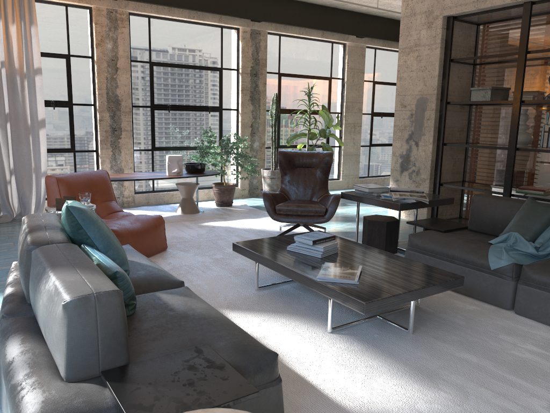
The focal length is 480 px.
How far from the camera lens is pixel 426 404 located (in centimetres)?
222

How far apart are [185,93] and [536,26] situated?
471 centimetres

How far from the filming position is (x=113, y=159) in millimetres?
6686

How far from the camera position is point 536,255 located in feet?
11.2

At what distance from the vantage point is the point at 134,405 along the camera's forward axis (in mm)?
1527

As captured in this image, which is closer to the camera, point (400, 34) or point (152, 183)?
point (400, 34)

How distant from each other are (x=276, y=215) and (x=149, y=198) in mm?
2892

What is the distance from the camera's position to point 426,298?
3.58 meters

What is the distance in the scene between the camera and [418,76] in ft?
20.0

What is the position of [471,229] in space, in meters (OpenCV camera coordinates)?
(1.74, 0.21, 4.21)

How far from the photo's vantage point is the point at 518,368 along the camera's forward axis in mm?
2567

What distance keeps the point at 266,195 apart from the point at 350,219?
6.11 ft

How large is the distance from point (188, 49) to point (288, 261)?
4.86 meters

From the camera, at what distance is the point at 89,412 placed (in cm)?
156

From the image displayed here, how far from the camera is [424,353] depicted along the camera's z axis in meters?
2.70

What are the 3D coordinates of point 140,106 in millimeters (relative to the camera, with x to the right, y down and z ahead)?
(-1937, -1442, 6857)

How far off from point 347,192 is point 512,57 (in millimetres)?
2626

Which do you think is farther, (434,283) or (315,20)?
(315,20)

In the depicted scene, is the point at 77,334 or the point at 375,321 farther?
the point at 375,321

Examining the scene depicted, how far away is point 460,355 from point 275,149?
17.7 ft

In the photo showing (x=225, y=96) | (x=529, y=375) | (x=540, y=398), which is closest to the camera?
(x=540, y=398)

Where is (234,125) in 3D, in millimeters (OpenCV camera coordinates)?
(-653, -1319, 7772)

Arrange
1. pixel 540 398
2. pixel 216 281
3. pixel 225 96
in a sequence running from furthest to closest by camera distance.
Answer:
pixel 225 96 > pixel 216 281 > pixel 540 398
